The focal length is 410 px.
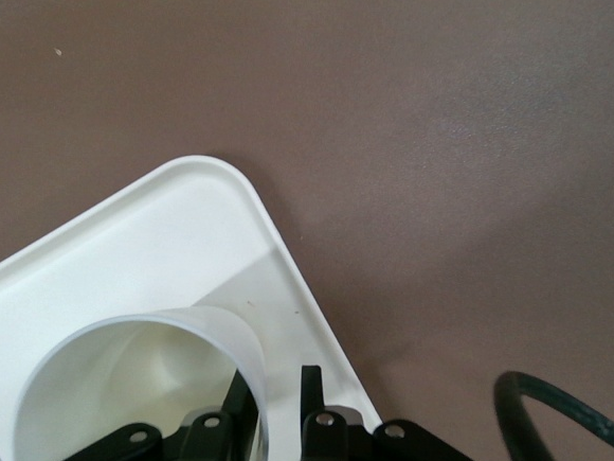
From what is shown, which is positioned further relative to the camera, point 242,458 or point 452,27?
point 452,27

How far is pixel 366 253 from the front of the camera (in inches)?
7.88

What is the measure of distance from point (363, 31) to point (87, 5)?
0.147 metres

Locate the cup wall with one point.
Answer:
(252,342)

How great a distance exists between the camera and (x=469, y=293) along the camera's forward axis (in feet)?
0.639

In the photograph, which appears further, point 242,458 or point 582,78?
point 582,78

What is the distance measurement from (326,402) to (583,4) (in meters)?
0.226

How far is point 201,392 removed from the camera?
20.0 centimetres

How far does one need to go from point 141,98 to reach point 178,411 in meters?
0.160

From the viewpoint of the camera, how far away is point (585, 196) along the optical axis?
0.629ft

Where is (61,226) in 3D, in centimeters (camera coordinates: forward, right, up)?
(20.1, -12.2, 0.2)

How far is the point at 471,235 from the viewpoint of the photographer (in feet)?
0.642

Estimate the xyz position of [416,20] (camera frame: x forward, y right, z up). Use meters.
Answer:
(0.202, 0.054, 0.103)

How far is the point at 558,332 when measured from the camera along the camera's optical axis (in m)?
0.190

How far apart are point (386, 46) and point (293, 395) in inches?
7.00

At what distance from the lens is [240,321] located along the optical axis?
0.198 m

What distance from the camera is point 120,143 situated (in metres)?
0.213

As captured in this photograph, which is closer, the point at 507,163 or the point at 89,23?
the point at 507,163
